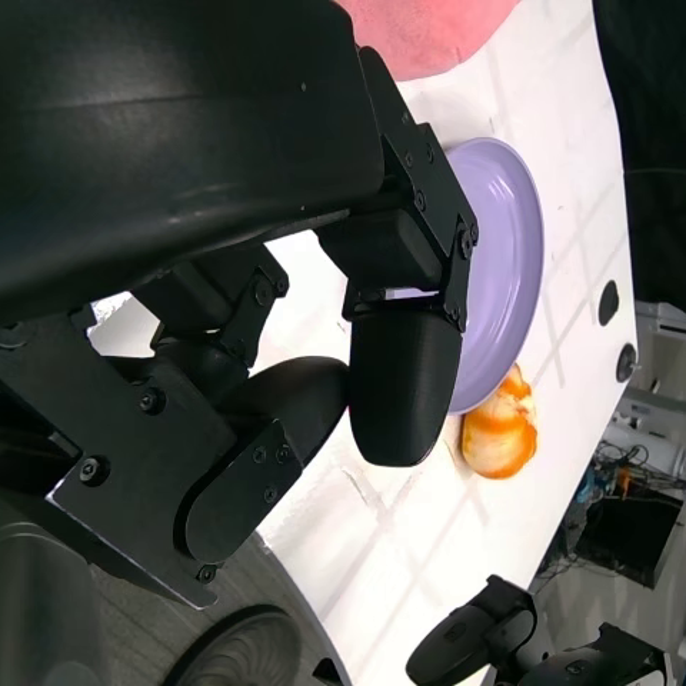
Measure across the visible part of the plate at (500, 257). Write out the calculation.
Physical span ≈ 19.8 cm
Opposite edges: (494, 139), (497, 386)
Apparent span = √((497 - 494)² + (386 - 139)²) = 247 px
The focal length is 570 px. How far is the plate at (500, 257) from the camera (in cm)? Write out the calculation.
Distance from the camera = focal length × physical span / apparent span = 570 × 19.8 / 247 = 45.7 cm
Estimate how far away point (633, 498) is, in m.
3.081
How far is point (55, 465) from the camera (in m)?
0.074
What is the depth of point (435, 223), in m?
0.129
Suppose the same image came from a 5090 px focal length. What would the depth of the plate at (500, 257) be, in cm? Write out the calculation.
Distance from the camera = focal length × physical span / apparent span = 5090 × 19.8 / 247 = 408.0 cm
